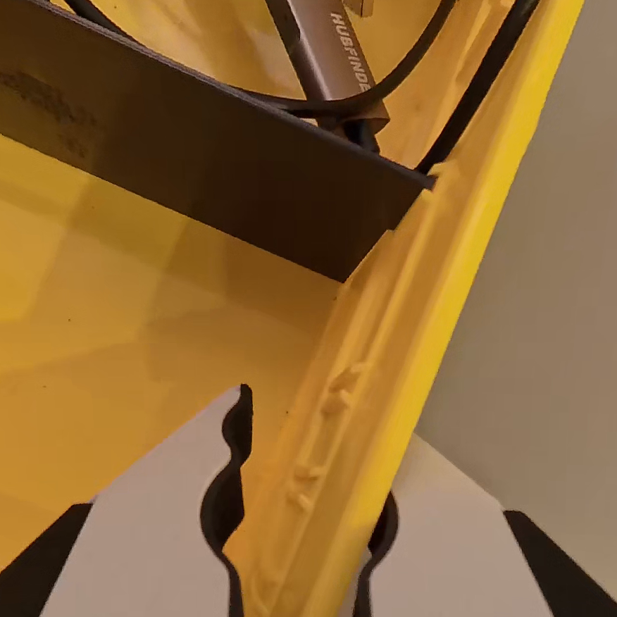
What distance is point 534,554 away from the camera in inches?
3.10

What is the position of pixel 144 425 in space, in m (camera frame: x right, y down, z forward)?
(-0.053, 0.040, 0.178)

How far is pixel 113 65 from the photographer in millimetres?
140

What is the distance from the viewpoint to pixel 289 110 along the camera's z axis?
15.4 cm

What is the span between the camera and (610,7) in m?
0.244

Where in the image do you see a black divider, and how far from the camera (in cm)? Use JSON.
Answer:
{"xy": [61, 89], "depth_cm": 15.7}

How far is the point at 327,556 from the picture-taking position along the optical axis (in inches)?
3.45

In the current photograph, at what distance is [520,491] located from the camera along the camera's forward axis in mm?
189

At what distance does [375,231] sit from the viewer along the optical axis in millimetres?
157

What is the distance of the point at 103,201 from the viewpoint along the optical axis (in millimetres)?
194

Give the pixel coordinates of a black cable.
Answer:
[522,8]
